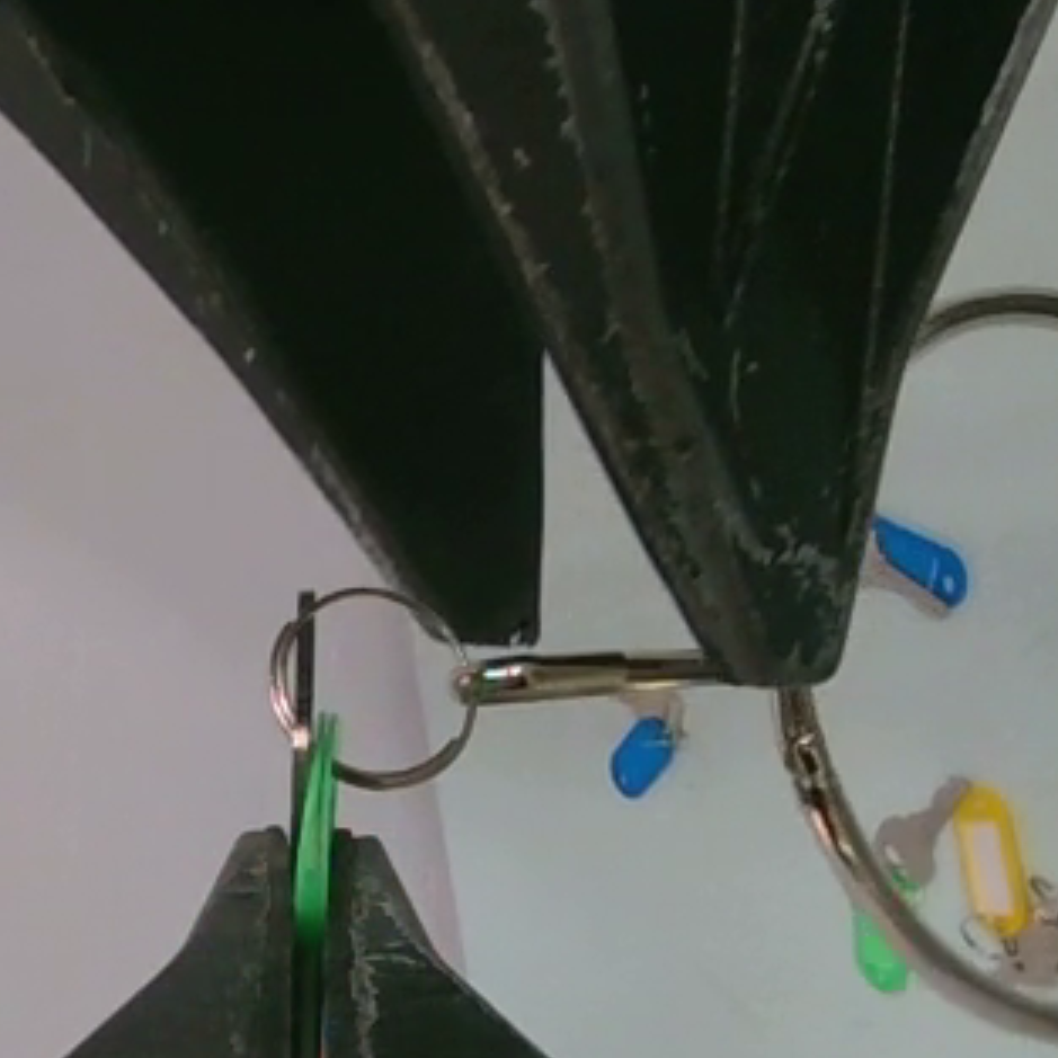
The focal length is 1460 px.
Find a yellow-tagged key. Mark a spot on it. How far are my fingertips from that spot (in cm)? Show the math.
Where the fingertips would meet: pixel (318, 855), depth: about 14.9 cm
Yellow-tagged key: pixel (995, 883), depth: about 47.1 cm
Ahead = object depth - fingertip depth = 47.1 - 14.9 = 32.2 cm
Right of the fingertips: about 21.6 cm
Down from the fingertips: about 5.1 cm
Distance = sqrt(ahead^2 + right^2 + down^2) = sqrt(32.2^2 + 21.6^2 + 5.1^2) = 39.1 cm
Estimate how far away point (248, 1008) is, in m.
0.10
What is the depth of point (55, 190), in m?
0.70
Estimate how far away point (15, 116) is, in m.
0.13
